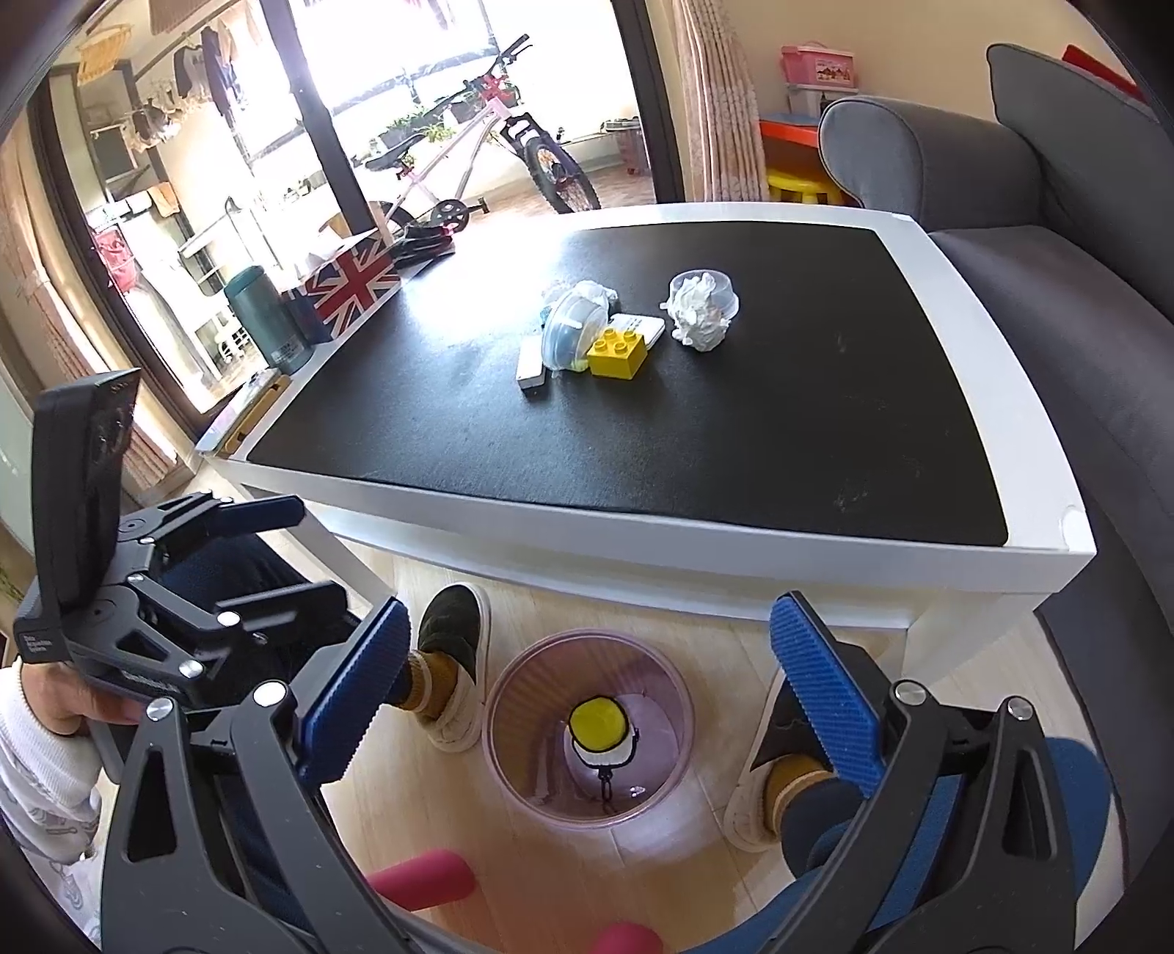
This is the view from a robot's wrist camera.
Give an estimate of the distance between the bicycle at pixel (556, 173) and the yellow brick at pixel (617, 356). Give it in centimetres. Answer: 171.8cm
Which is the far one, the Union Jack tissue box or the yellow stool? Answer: Probably the yellow stool.
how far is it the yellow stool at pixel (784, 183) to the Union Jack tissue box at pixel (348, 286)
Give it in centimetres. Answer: Somewhere around 129.5cm.
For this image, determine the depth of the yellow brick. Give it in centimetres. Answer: Around 29.8cm.
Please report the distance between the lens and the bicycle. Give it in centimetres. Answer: About 155.5cm.
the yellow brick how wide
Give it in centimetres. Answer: My estimate is 3.9cm.
